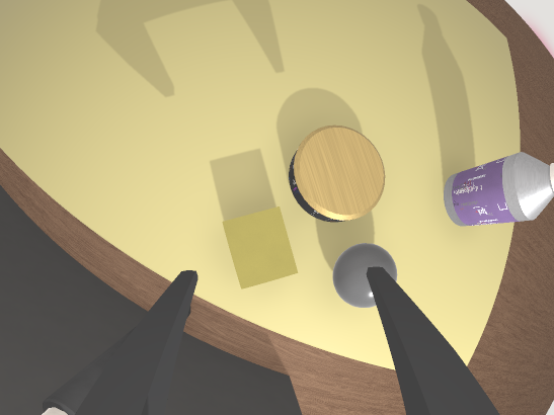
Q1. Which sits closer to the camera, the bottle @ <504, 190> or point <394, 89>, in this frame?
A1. the bottle @ <504, 190>

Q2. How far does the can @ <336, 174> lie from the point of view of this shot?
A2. 20.0 centimetres

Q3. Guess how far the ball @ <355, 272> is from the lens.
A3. 17.8 centimetres

